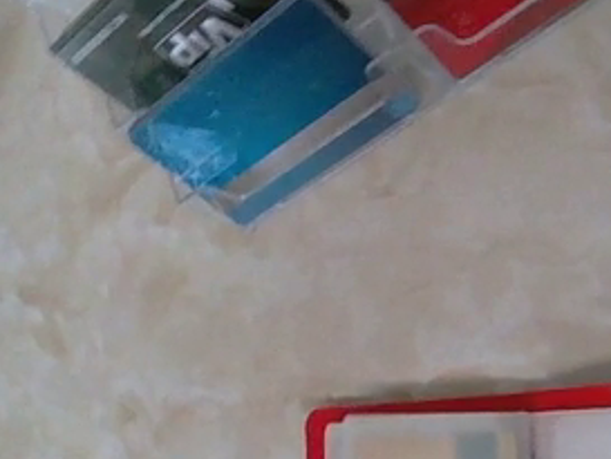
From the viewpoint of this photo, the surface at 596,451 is 0.223 m away.
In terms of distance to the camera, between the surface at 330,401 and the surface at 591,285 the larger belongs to the surface at 330,401.
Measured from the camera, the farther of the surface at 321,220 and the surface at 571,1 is the surface at 321,220.
